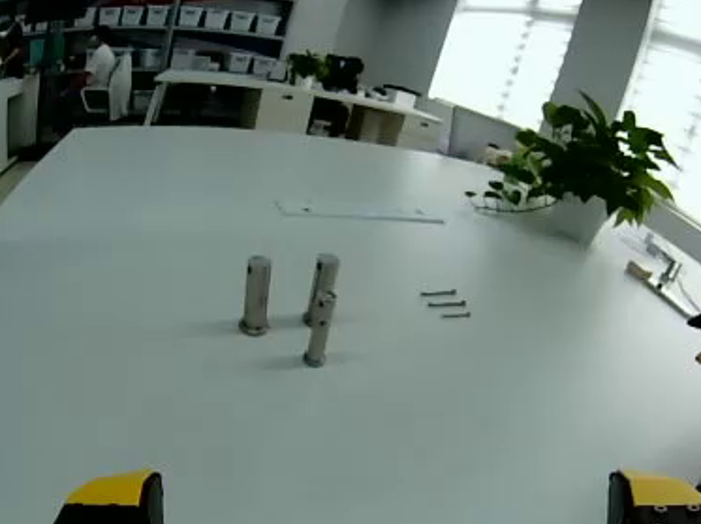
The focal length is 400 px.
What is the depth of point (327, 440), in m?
0.244
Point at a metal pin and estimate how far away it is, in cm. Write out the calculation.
Position in the image: (254, 320)
Edges: (253, 335), (256, 256)
Span in the image = √((256 - 253)² + (335 - 256)²) = 79 px
Physical span ≈ 6.3 cm
Distance = focal length × physical span / span in the image = 400 × 6.3 / 79 = 31.9 cm
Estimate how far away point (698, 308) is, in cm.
85.8
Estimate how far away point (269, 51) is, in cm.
423.7
